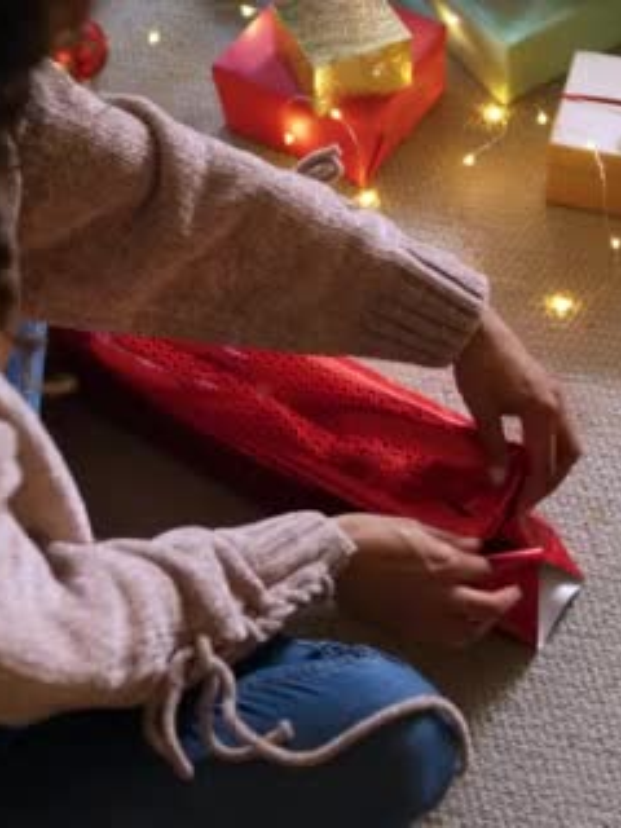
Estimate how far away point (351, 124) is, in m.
1.178
